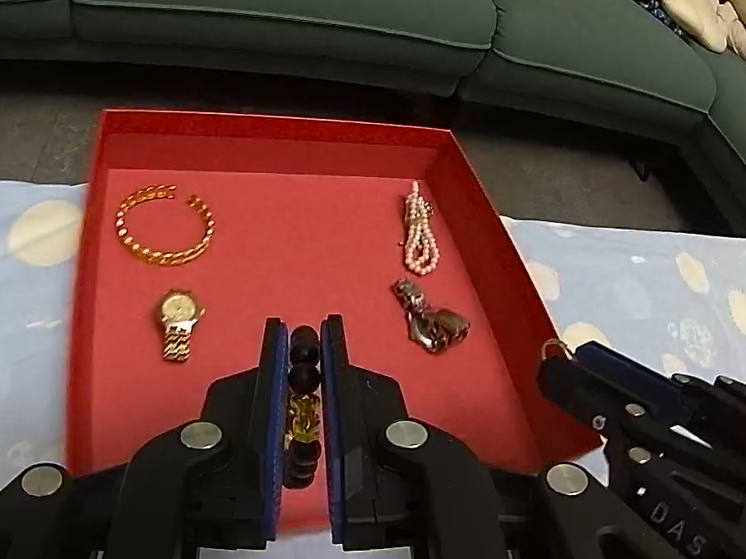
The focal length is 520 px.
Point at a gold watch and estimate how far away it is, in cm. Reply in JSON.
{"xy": [178, 311], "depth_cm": 25.1}
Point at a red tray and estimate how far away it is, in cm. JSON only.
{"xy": [303, 199], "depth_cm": 34.9}
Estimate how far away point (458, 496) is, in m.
0.061
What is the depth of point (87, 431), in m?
0.202
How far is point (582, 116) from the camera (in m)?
0.966
